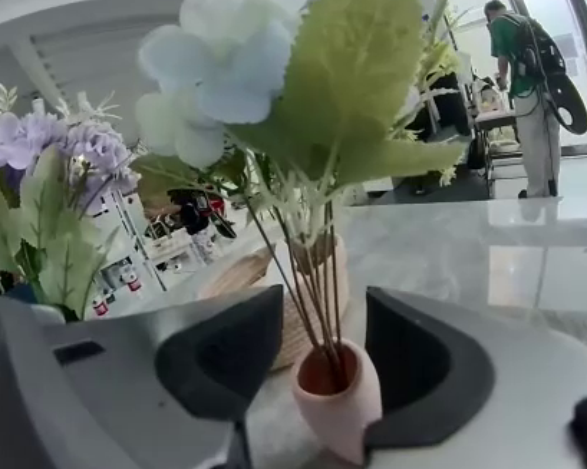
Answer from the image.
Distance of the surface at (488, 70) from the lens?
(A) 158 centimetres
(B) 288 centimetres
(A)
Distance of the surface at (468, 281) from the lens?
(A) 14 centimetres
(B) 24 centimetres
(B)
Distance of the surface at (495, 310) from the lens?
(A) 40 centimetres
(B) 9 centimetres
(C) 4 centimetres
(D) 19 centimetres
(D)
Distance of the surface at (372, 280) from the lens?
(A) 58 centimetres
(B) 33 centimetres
(B)
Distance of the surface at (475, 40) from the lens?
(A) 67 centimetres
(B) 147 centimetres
(B)
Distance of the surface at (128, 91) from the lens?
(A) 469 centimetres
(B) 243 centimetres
(B)
